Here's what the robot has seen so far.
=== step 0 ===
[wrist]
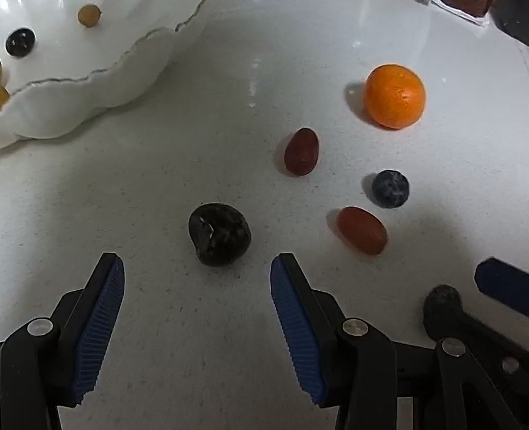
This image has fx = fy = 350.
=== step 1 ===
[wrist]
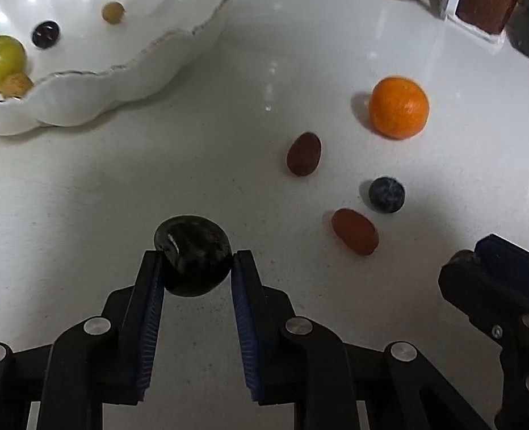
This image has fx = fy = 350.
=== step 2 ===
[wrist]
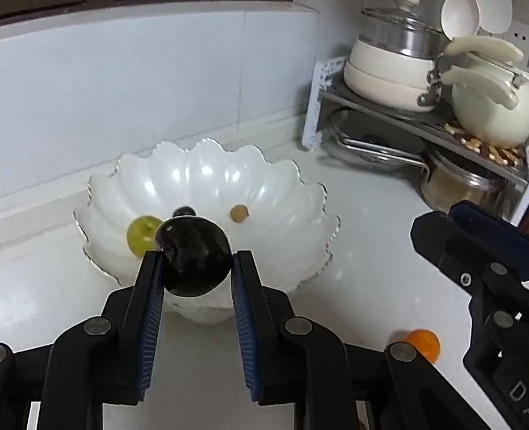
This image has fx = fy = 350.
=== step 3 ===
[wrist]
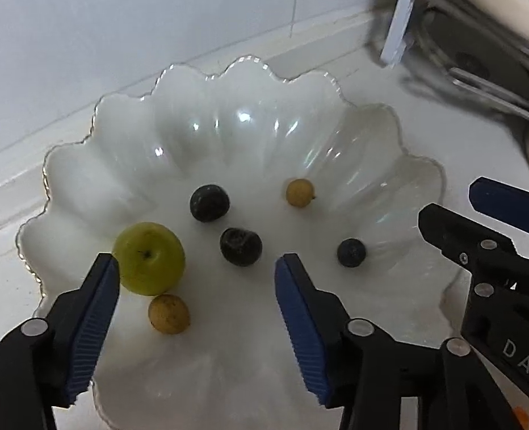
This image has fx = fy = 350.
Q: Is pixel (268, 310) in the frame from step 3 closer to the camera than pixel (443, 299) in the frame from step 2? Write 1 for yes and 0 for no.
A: 1
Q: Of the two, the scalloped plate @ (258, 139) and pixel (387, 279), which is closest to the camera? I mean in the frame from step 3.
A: pixel (387, 279)
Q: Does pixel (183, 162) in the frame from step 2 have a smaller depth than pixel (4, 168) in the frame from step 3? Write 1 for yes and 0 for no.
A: 0
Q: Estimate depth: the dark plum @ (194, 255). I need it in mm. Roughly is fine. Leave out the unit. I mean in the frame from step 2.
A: 115
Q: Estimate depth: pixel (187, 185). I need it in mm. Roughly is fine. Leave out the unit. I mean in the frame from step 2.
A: 470
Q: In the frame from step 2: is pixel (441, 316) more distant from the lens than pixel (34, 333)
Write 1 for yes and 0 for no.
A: 1
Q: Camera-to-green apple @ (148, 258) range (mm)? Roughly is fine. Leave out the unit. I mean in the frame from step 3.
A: 203
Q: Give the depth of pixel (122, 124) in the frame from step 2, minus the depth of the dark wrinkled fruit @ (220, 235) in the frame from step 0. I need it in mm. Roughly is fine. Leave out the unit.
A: 259
